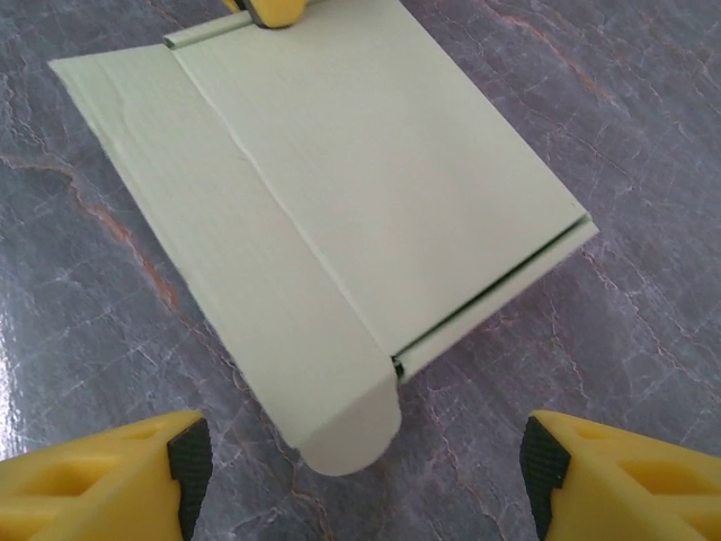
In this picture, how far from the camera is the surface at (x=686, y=98) (inches)?
=> 11.2 inches from the camera.
Tell me how far into the scene the surface at (x=593, y=510) sits, measured from the camera. Measure in inches.
=> 2.6 inches from the camera.
Camera distance of the surface at (x=206, y=294) (inches)?
=> Somewhere near 5.0 inches.
Order the surface at (x=161, y=203) and the surface at (x=473, y=508) by distance to the camera: which is closest?
=> The surface at (x=161, y=203) sits closer.
Say how far the surface at (x=161, y=203) is from the surface at (x=593, y=510). Measure in inches.
=> Somewhere around 5.2 inches.
What's the distance from my viewpoint to the surface at (x=484, y=250) (inches)?
=> That's 6.1 inches.
Checking: how far is the surface at (x=484, y=250) from the surface at (x=473, y=508) (inches)?
=> roughly 3.9 inches
